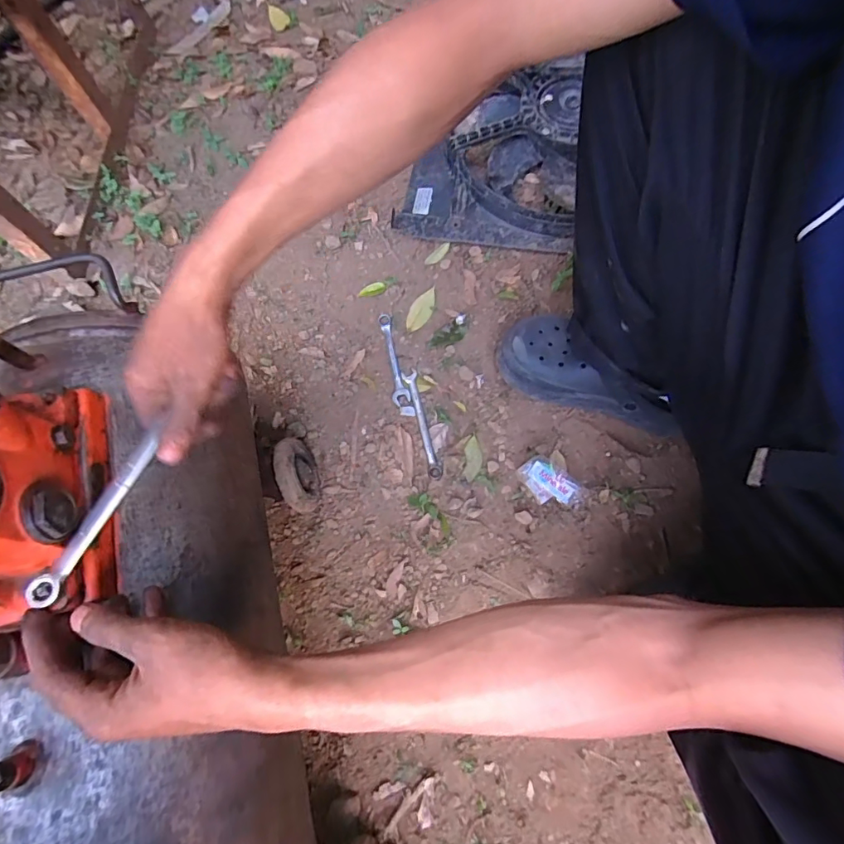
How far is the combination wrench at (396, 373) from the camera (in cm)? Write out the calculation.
Opposite edges: (387, 315), (403, 408)
Actual size across the view ≈ 13.8 cm
Size in pixels = √((403 − 387)² + (408 − 315)²) = 94 px
Focal length ≈ 490 px
Depth = focal length × actual size ÷ size in pixels = 490 × 13.8 ÷ 94 = 71.9 cm
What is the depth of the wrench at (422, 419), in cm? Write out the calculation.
Opposite edges: (408, 374), (437, 479)
Actual size across the view ≈ 15.1 cm
Size in pixels = √((437 − 408)² + (479 − 374)²) = 109 px
Depth = focal length × actual size ÷ size in pixels = 490 × 15.1 ÷ 109 = 67.9 cm
